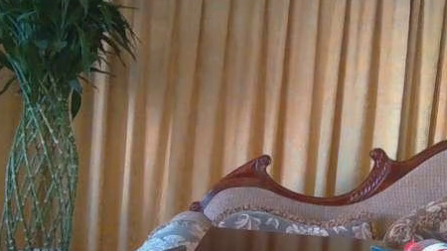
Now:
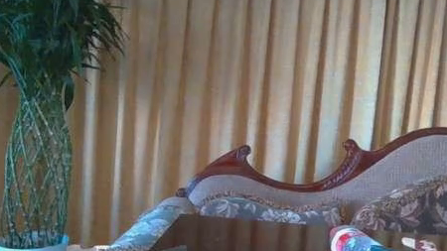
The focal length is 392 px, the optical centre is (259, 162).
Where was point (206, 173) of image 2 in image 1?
[221, 185]
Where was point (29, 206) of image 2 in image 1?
[30, 221]
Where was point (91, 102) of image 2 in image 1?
[99, 111]
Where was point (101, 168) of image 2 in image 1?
[109, 181]
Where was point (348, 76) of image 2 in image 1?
[370, 83]
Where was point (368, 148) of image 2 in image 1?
[394, 158]
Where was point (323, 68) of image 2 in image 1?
[344, 75]
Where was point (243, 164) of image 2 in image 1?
[263, 175]
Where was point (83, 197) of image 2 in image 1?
[89, 212]
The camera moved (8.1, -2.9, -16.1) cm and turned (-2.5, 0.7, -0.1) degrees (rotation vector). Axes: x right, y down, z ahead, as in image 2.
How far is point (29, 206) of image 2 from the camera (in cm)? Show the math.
Same point in image 1: (30, 221)
Lens distortion: small
Without the rotation = (30, 221) rotated by (2.5, -0.7, 0.1) degrees = (25, 204)
Parallax in x = 25 - 29 = -4 px, too small to triangulate
Depth by eye: about 204.4 cm
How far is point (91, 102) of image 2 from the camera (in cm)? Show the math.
Same point in image 1: (99, 111)
Lens distortion: small
Without the rotation = (99, 111) rotated by (2.5, -0.7, 0.1) degrees = (92, 93)
Parallax in y = 93 - 102 = -9 px, too small to triangulate
Depth by eye: about 255.2 cm
